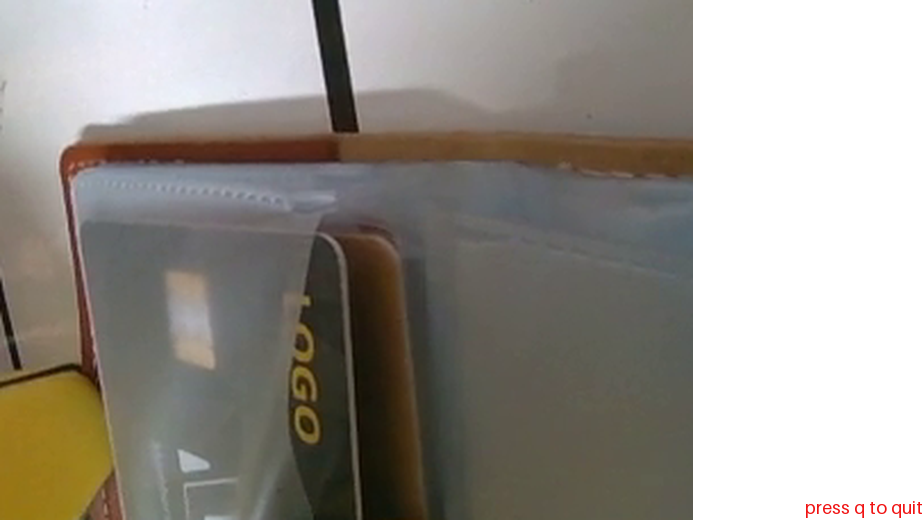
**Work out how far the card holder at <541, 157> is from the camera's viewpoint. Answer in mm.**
80 mm

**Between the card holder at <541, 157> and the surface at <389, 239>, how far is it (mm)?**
18 mm

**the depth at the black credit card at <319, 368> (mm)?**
92 mm

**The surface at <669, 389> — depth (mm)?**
75 mm

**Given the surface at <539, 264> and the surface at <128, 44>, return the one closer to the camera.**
The surface at <539, 264>

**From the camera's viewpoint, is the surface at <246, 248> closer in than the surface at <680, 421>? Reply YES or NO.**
NO

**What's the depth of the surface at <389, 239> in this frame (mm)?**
91 mm

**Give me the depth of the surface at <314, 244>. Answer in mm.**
91 mm

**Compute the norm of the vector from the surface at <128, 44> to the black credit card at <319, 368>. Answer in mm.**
58 mm

